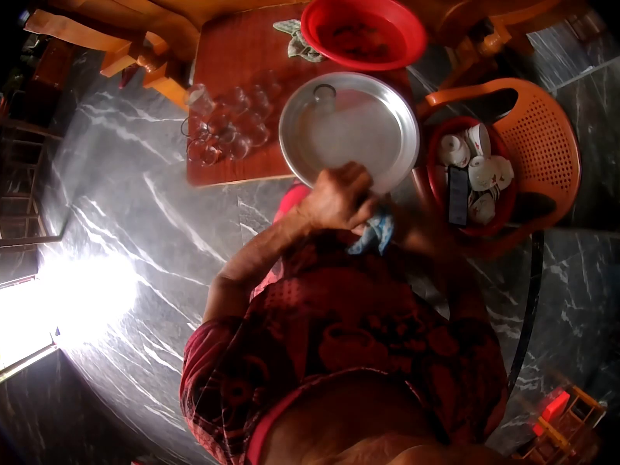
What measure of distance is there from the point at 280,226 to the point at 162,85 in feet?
2.665

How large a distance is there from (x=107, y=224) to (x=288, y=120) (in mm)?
1344

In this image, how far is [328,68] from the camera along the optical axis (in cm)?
51.2

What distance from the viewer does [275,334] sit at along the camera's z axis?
0.249 metres

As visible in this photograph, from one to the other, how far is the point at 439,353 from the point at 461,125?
0.659 metres

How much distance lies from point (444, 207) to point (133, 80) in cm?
186.5

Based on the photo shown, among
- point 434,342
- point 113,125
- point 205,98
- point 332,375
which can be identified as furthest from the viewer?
point 113,125

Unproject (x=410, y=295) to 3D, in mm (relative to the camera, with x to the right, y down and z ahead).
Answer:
(147, 92, 318)

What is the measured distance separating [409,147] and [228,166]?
42.2 cm

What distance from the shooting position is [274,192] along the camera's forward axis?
1027 millimetres

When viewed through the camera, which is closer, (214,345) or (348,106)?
(214,345)

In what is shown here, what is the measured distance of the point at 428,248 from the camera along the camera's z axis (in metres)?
0.377

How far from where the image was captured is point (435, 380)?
0.180 m

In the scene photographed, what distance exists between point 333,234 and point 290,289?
17.3cm

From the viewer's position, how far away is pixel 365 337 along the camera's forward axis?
232 mm

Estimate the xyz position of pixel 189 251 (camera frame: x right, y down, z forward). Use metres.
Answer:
(-0.559, 0.087, 1.009)

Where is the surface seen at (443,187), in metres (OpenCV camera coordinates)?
(0.364, -0.123, 0.573)

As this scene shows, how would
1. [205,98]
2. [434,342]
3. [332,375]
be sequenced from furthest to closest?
1. [205,98]
2. [434,342]
3. [332,375]

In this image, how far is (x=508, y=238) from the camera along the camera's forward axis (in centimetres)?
52.2

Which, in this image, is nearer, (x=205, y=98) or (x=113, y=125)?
(x=205, y=98)

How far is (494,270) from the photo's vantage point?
99.3 centimetres

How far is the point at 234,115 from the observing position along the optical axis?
0.515m
